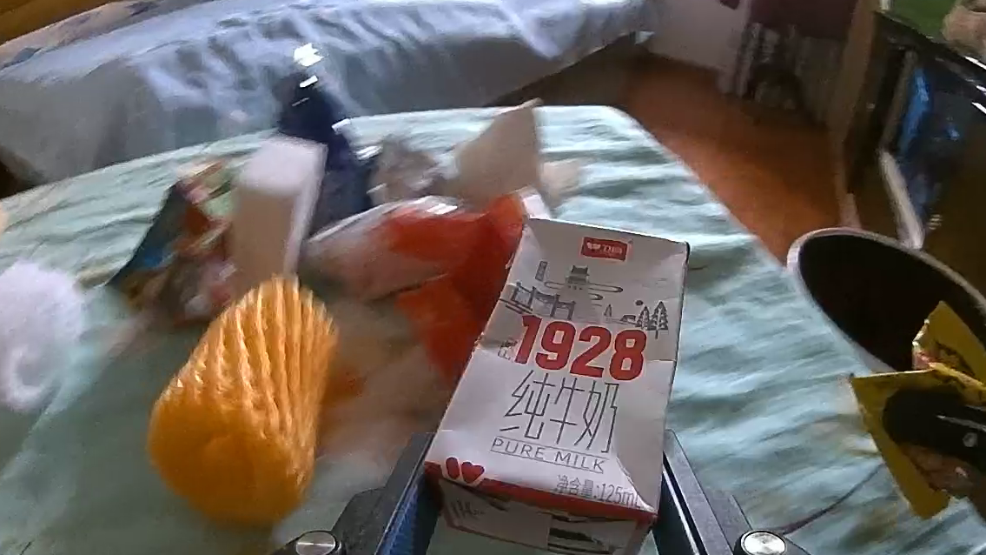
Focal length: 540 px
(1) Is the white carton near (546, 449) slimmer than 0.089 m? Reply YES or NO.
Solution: YES
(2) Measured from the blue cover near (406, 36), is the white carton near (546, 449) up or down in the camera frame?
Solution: Down
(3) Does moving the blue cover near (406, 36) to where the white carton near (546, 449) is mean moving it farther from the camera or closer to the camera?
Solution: Closer
